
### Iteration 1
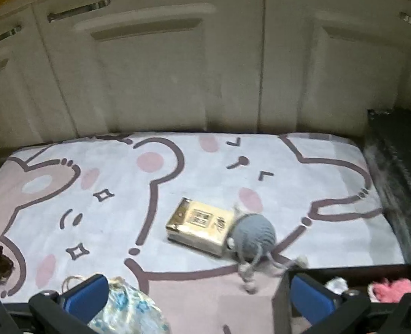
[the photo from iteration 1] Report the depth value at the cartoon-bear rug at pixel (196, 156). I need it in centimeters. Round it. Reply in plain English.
It's 43 centimetres away.

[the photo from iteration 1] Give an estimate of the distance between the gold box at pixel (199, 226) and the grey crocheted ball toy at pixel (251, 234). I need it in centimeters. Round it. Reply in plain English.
Just about 6 centimetres.


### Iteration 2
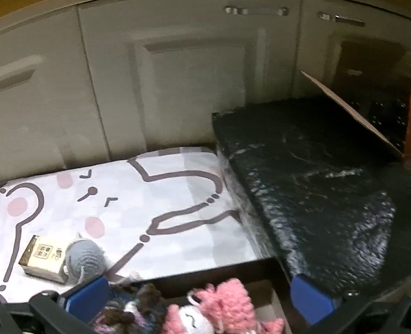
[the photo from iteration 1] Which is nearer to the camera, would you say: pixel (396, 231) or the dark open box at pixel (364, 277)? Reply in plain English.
The dark open box at pixel (364, 277) is in front.

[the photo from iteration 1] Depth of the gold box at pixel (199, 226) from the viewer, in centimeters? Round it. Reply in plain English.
The depth is 31 centimetres.

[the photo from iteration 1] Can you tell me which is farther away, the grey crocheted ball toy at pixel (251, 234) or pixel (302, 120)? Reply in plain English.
Pixel (302, 120) sits farther back.

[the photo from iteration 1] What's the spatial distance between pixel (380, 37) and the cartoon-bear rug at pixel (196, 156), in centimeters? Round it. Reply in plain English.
Straight line: 34 centimetres.

